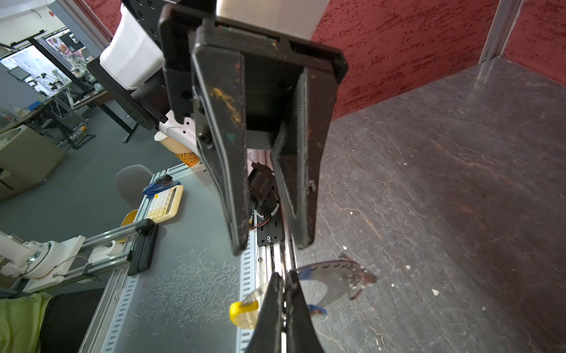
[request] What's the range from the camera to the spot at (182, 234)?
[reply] 61.4 centimetres
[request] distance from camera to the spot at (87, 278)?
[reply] 65.6 centimetres
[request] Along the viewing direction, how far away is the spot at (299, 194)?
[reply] 9.4 centimetres
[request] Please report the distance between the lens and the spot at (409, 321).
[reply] 32.6 centimetres
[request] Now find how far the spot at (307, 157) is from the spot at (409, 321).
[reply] 38.9 centimetres
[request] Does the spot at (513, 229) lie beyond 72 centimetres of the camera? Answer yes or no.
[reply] no
